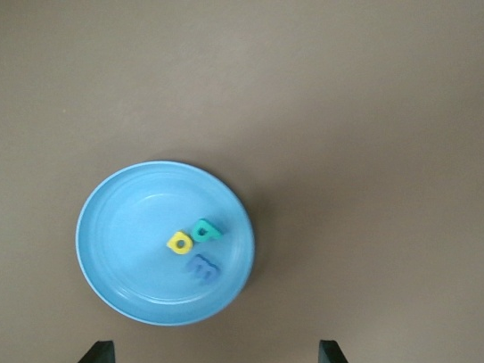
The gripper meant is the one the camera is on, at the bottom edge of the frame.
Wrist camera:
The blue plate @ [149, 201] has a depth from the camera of 38.8 cm.
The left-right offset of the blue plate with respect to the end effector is 9.2 cm to the left.
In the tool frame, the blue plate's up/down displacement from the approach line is 6.1 cm up.
